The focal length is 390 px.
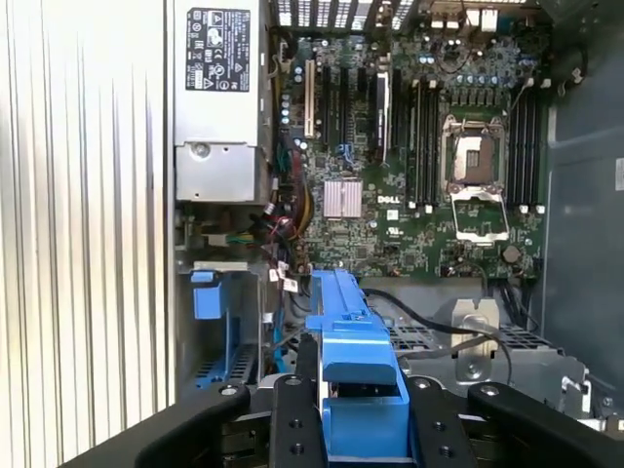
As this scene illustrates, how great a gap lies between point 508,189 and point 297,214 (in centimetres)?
26.5

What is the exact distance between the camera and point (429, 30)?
45.1 cm

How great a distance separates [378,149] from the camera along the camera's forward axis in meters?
0.392

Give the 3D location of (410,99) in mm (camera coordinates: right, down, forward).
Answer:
(117, -165, 455)

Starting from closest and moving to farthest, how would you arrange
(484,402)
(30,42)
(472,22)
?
(484,402)
(472,22)
(30,42)

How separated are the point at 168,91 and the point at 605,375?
1.560 feet

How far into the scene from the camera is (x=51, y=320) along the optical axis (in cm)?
48.7

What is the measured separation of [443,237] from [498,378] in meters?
0.168

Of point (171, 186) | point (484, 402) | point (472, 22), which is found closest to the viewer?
point (484, 402)

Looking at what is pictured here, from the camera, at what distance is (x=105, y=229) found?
1.578 ft

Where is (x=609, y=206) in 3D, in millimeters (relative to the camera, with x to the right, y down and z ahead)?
(291, -33, 373)

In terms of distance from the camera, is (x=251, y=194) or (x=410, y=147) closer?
(x=251, y=194)

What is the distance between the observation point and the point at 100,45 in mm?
463

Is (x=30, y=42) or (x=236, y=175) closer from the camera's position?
(x=236, y=175)

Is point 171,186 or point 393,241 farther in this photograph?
point 393,241

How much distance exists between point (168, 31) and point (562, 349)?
1.585 ft

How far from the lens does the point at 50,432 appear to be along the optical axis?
48.8cm

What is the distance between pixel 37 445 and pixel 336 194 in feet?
1.622

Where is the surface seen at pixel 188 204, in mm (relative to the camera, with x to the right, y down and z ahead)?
(-108, -31, 338)

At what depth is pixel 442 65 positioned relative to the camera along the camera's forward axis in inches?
18.00

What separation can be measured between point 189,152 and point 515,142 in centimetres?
38.2

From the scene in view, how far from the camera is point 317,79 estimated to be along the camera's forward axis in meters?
0.452

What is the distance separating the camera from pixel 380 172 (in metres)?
0.463
